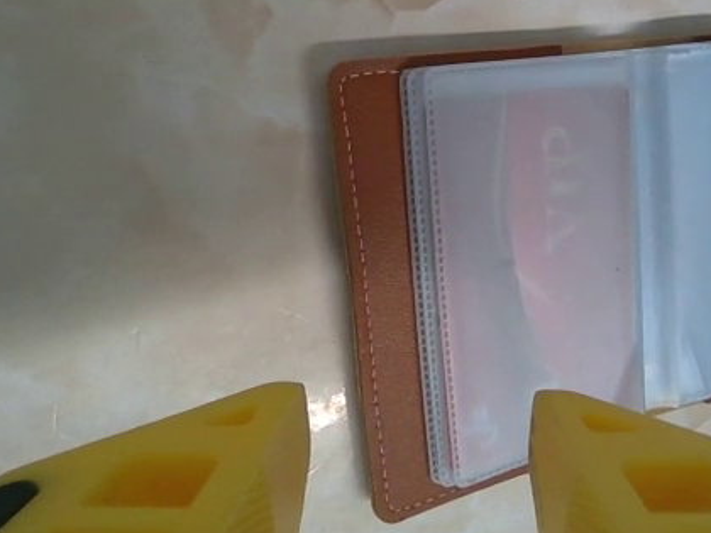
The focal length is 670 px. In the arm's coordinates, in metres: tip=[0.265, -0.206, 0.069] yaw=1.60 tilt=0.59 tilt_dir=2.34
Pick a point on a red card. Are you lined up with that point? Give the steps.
Red card: pixel (562, 222)
Spot straight below the gripper: (305, 316)
Offset right in the image ≈ 0.059 m
Offset up in the image ≈ 0.019 m
Image right, in the arm's axes = (cos(yaw), sin(yaw)) = (cos(1.60), sin(1.60)) = (-0.029, 1.000)
Image up, in the arm's axes = (-sin(yaw), cos(yaw)) = (-1.000, -0.029)
Move = offset right * image right + offset up * image up = 0.059 * (-0.029, 1.000) + 0.019 * (-1.000, -0.029) = (-0.021, 0.058) m
Target = tip + move = (0.265, -0.206) + (-0.021, 0.058) = (0.244, -0.148) m
Distance to move = sqrt((-0.021)^2 + 0.058^2) = 0.062 m
Lined up (within 0.02 m)? 0.062 >= 0.02, so no
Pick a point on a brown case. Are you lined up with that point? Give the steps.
Brown case: pixel (371, 273)
Spot straight below the gripper: (305, 316)
Offset right in the image ≈ 0.012 m
Offset up in the image ≈ 0.011 m
Image right, in the arm's axes = (cos(yaw), sin(yaw)) = (cos(1.60), sin(1.60)) = (-0.029, 1.000)
Image up, in the arm's axes = (-sin(yaw), cos(yaw)) = (-1.000, -0.029)
Move = offset right * image right + offset up * image up = 0.012 * (-0.029, 1.000) + 0.011 * (-1.000, -0.029) = (-0.011, 0.012) m
Target = tip + move = (0.265, -0.206) + (-0.011, 0.012) = (0.254, -0.194) m
Distance to move = sqrt((-0.011)^2 + 0.012^2) = 0.016 m
Lined up (within 0.02 m)? 0.016 < 0.02, so yes
